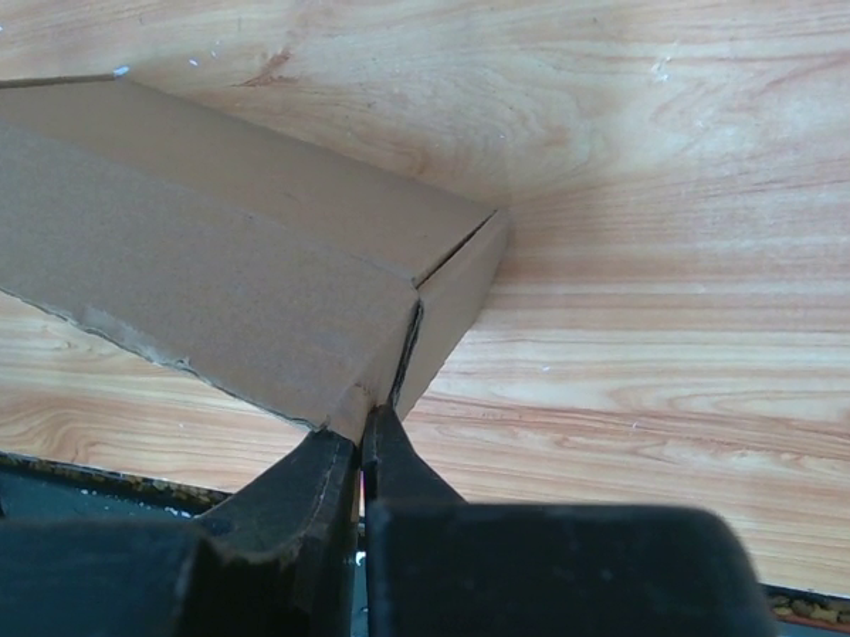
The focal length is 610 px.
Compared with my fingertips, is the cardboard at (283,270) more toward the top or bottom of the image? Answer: Top
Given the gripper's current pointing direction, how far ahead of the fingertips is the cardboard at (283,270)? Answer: 2.5 centimetres
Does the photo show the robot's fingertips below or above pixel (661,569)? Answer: Above
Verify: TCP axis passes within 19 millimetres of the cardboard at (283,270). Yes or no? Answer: No
